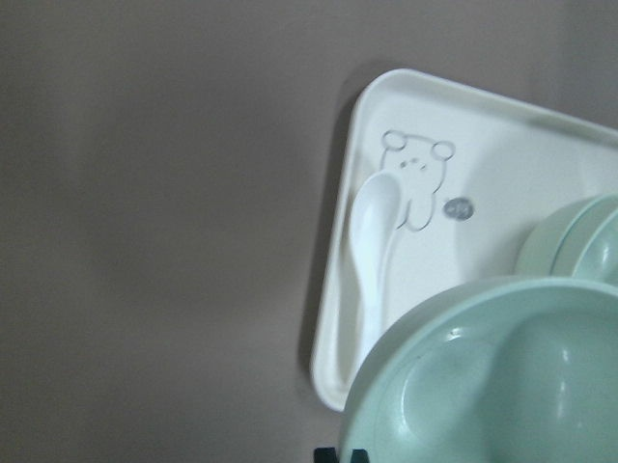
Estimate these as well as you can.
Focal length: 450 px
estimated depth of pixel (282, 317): 287 millimeters
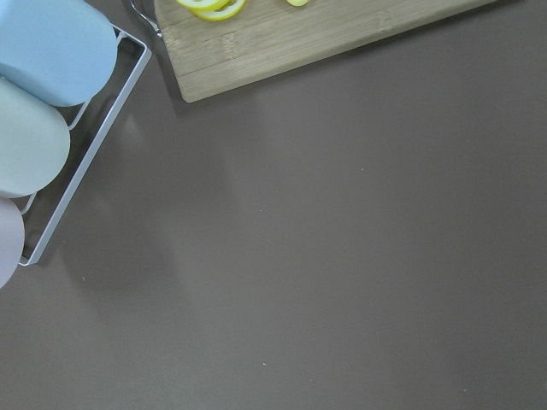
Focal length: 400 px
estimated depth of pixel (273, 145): 368 millimeters
